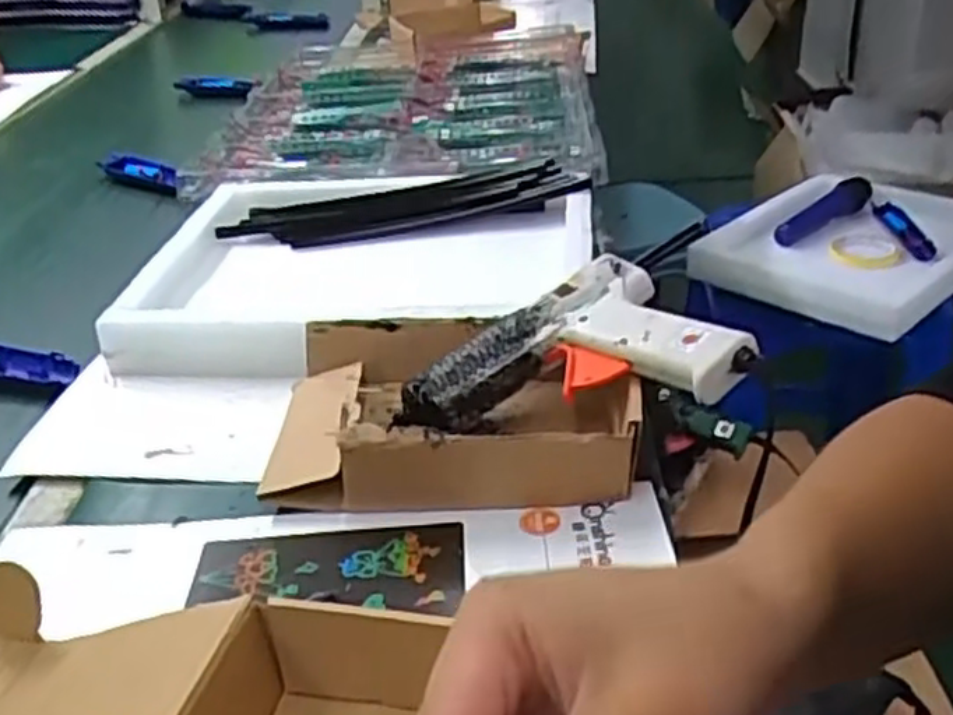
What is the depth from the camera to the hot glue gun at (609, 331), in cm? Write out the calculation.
Edges: (401, 389), (759, 354)
Physical span across the line of sight ≈ 22.1 cm
Span in pixels = √((759 - 401)² + (389 - 354)²) = 360 px
Focal length ≈ 960 px
Distance = focal length · physical span / span in pixels = 960 · 22.1 / 360 = 58.9 cm
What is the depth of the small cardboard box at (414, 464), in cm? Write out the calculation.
Edges: (283, 421), (642, 418)
Physical span across the line of sight ≈ 22.4 cm
Span in pixels = √((642 - 283)² + (421 - 418)²) = 359 px
Distance = focal length · physical span / span in pixels = 960 · 22.4 / 359 = 59.9 cm
